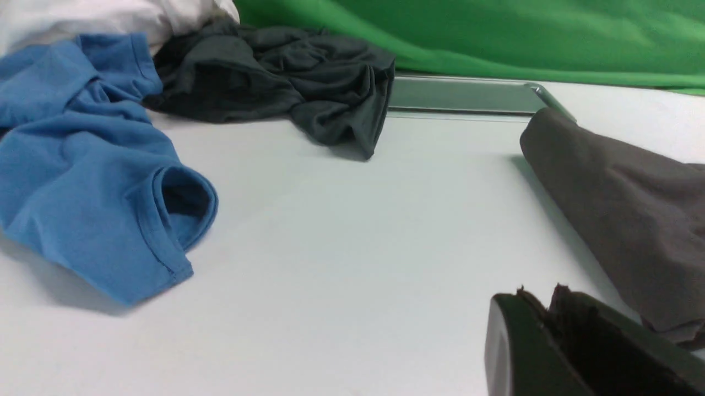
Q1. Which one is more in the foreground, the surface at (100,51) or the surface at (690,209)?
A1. Of the surface at (690,209) and the surface at (100,51), the one nearer the lens is the surface at (690,209).

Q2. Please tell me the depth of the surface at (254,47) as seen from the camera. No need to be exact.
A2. In this image, the depth of the surface at (254,47) is roughly 53 centimetres.

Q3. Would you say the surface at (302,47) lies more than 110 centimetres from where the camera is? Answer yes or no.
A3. no

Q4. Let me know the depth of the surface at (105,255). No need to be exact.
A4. The surface at (105,255) appears at a camera distance of 29 centimetres.

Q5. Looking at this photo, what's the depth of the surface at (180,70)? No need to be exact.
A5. Measured from the camera, the surface at (180,70) is 46 centimetres away.

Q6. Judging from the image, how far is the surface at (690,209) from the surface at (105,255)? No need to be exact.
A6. The surface at (105,255) lies at a distance from the surface at (690,209) of about 41 centimetres.

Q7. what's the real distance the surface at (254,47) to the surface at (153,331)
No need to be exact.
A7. Straight-line distance, the surface at (254,47) to the surface at (153,331): 35 centimetres.

